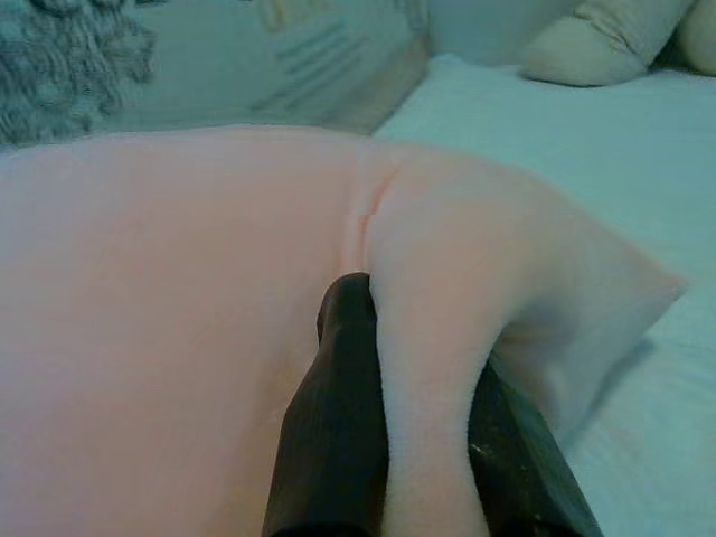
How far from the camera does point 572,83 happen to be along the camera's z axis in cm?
91.4

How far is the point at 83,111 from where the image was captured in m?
0.372

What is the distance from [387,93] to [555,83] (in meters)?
0.363

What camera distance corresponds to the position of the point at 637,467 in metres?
0.305

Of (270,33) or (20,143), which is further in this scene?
(270,33)

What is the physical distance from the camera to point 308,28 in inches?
26.13

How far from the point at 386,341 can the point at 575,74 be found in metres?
1.023

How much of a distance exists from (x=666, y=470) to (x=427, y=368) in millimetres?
333

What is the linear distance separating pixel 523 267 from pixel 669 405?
34.6cm

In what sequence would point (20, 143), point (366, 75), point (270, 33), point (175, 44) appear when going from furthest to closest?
1. point (366, 75)
2. point (270, 33)
3. point (175, 44)
4. point (20, 143)

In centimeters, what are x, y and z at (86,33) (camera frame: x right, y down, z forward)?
(-22.4, -19.3, 37.4)

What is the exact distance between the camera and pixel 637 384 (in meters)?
0.355

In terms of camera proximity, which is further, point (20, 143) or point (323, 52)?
point (323, 52)

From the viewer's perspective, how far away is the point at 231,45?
0.522 meters

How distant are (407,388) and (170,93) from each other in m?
0.473

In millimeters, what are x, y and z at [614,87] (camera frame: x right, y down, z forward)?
(514, -359, 907)

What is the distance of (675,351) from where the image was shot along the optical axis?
379 mm

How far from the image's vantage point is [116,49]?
15.65 inches

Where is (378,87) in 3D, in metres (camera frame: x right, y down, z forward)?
(0.039, -0.340, 0.863)

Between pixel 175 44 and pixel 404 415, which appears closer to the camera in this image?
pixel 404 415

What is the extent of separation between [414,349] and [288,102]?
0.619 meters

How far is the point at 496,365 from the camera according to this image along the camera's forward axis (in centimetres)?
6.5

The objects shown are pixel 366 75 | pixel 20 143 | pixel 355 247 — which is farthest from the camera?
pixel 366 75
